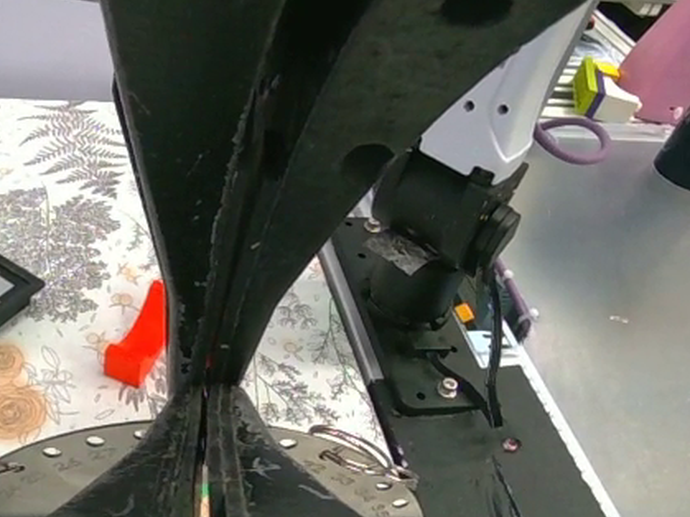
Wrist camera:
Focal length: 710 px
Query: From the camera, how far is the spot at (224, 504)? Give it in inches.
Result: 3.2 inches.
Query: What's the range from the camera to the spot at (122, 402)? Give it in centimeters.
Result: 42.7 centimeters, roughly.
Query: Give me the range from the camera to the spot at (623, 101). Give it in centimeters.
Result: Maybe 89.2 centimeters.
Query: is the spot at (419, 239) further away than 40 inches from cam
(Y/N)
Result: N
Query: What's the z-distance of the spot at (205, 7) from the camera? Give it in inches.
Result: 3.0 inches or so.
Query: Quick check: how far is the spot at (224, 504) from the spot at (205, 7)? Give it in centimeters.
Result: It's about 5.6 centimeters.
